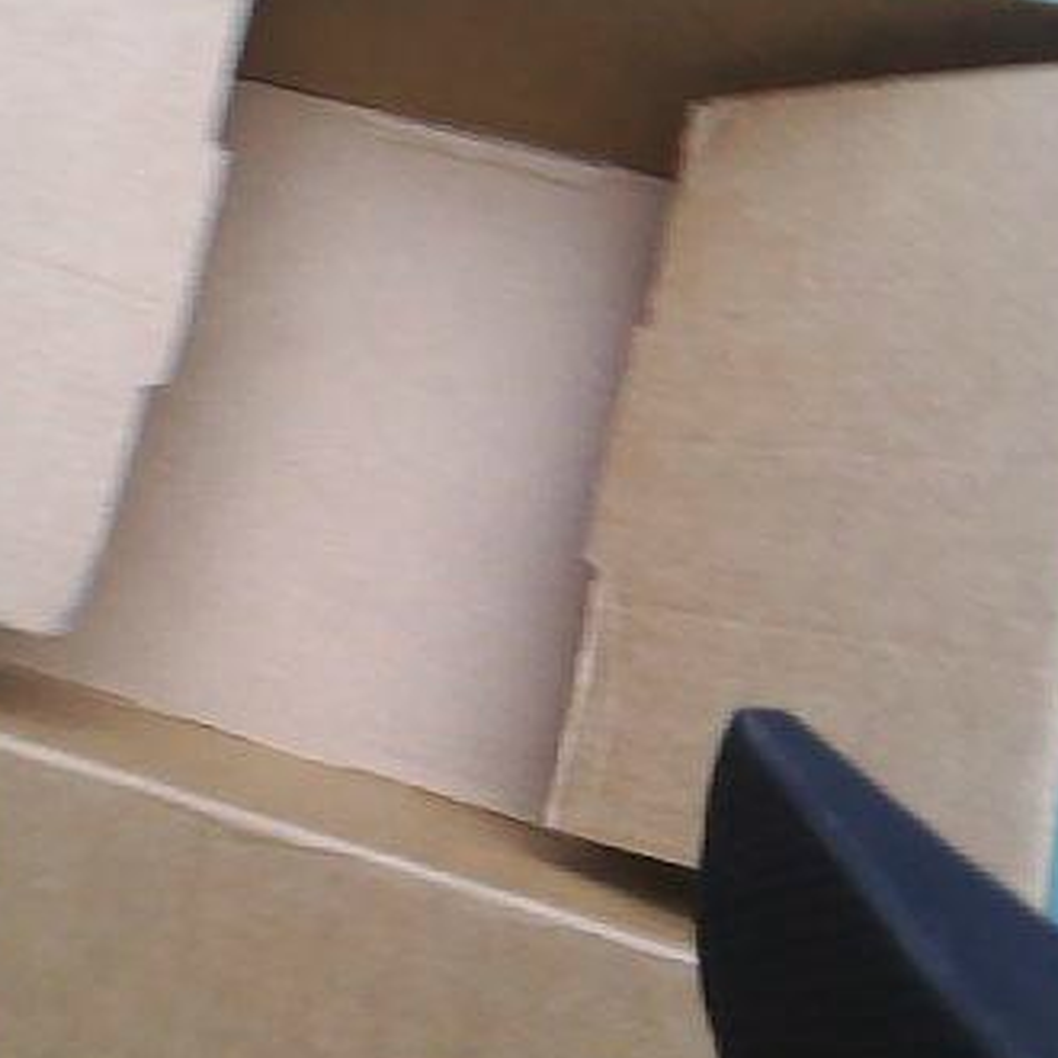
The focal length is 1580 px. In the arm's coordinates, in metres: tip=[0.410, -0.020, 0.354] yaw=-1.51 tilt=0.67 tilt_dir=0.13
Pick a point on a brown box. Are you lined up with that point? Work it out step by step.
Brown box: at (389, 482)
Going straight down, the gripper lands at: (367, 870)
Gap right in the picture ≈ 0.004 m
Gap up in the picture ≈ 0.100 m
Picture right, in the arm's axes = (cos(yaw), sin(yaw)) = (cos(-1.51), sin(-1.51)) = (0.061, -0.998)
Picture up, in the arm's axes = (-sin(yaw), cos(yaw)) = (0.998, 0.061)
Move = gap right * picture right + gap up * picture up = 0.004 * (0.061, -0.998) + 0.100 * (0.998, 0.061) = (0.100, 0.002) m
New position = tip + move = (0.410, -0.020) + (0.100, 0.002) = (0.510, -0.018) m
Length of the move = sqrt(0.100^2 + 0.002^2) = 0.100 m
Lined up (within 0.02 m)? 0.100 >= 0.02, so no
